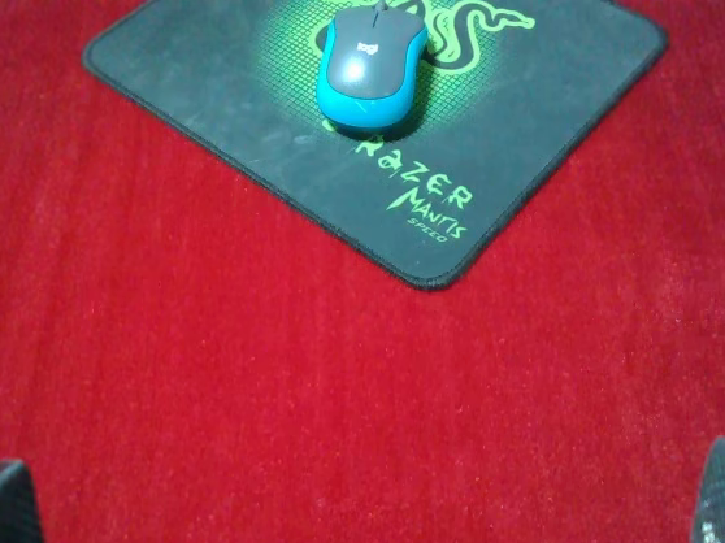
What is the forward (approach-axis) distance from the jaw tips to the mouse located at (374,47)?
34.9 cm
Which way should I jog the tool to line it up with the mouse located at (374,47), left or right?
right
